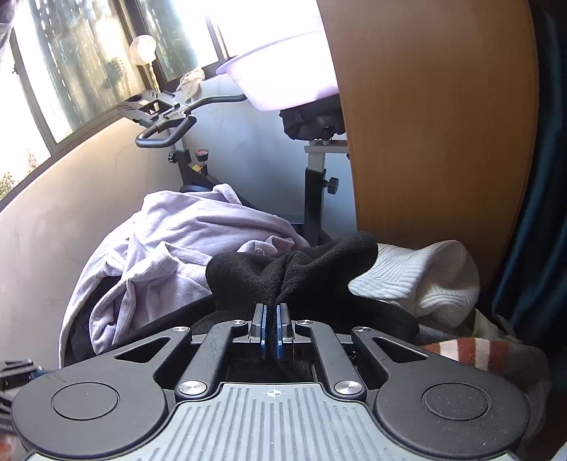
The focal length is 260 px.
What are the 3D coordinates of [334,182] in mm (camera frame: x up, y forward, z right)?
(194, 791, 212)

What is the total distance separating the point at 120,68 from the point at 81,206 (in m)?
0.92

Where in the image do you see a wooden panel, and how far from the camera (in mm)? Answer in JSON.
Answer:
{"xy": [432, 123], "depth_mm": 301}

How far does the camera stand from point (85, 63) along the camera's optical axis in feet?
3.33

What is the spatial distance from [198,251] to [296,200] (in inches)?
38.13

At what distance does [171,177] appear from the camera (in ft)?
4.74

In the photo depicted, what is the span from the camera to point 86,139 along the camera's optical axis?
41.28 inches

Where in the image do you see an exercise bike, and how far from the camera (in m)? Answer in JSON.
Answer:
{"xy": [166, 123], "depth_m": 0.887}

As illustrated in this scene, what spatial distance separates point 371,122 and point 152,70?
151.5 centimetres

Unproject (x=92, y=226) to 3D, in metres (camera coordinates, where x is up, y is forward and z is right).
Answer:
(0.094, 1.098, -0.839)

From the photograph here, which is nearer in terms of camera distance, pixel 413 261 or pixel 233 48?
pixel 413 261

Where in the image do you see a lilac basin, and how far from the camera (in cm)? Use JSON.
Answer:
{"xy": [283, 84], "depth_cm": 58.5}

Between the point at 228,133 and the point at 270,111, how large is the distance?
63.6 centimetres

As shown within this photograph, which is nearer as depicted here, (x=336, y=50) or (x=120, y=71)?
(x=336, y=50)

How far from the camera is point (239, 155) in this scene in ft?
4.34

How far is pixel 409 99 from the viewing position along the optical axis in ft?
0.97

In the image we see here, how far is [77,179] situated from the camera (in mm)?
1012

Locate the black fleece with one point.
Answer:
(294, 266)

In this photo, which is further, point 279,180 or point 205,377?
point 279,180

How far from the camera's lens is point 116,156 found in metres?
1.16

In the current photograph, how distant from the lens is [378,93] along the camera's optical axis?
0.31m

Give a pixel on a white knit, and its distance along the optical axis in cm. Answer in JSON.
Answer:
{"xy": [417, 280], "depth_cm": 22.5}
